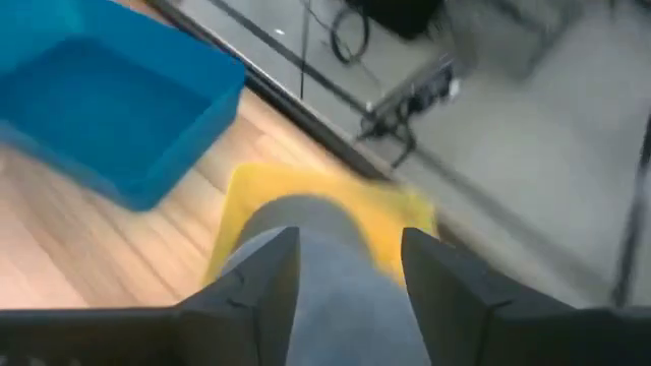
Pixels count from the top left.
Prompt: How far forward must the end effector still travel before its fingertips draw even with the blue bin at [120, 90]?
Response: 0.302 m

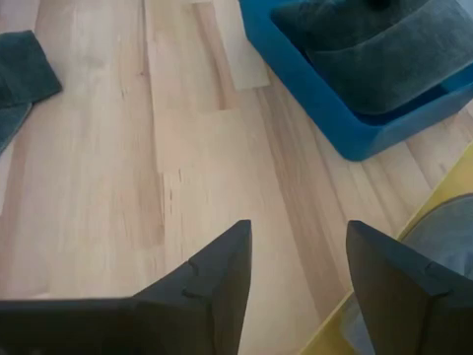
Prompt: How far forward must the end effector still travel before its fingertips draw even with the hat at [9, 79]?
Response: 0.239 m

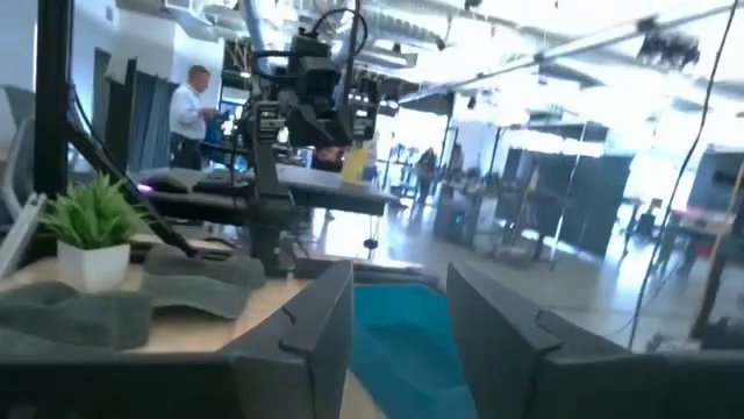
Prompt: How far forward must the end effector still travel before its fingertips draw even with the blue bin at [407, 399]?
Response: 0.183 m

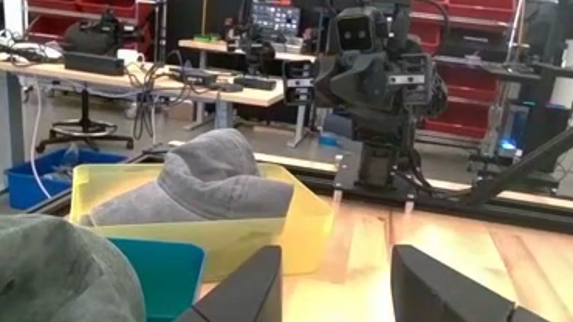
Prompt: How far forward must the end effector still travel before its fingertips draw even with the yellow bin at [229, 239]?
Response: 0.337 m

